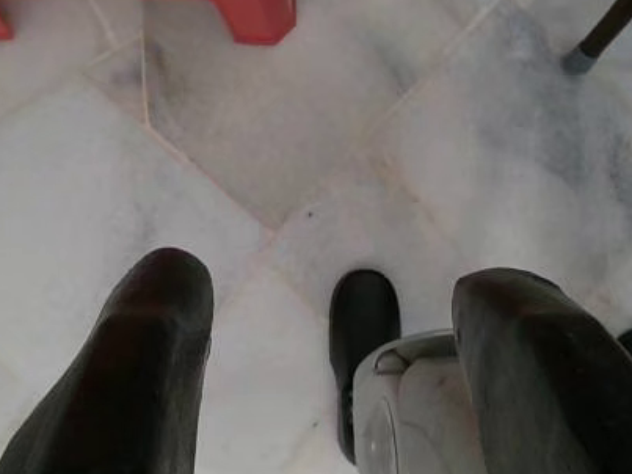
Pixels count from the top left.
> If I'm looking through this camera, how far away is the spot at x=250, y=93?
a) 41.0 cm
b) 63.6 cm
b) 63.6 cm
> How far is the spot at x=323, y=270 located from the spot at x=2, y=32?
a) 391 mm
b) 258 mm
a) 391 mm
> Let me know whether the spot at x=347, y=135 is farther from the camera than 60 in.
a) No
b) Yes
a) No
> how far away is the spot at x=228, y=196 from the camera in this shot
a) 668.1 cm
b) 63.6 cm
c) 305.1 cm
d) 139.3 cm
b) 63.6 cm
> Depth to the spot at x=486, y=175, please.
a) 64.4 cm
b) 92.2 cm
a) 64.4 cm
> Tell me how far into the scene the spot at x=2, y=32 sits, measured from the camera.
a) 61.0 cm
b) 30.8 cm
a) 61.0 cm
